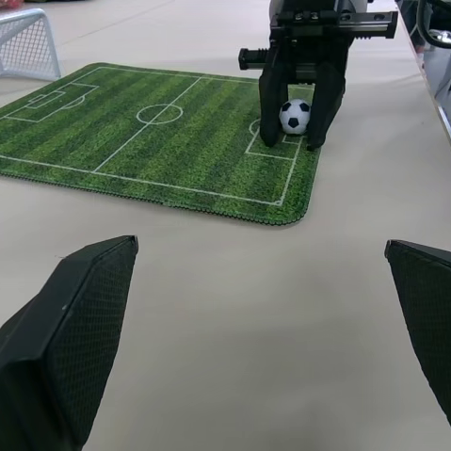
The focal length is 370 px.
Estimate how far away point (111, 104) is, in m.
0.281
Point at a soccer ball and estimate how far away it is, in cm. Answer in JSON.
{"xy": [295, 115], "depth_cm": 23.2}
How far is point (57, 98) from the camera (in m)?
0.290
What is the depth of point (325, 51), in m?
0.230
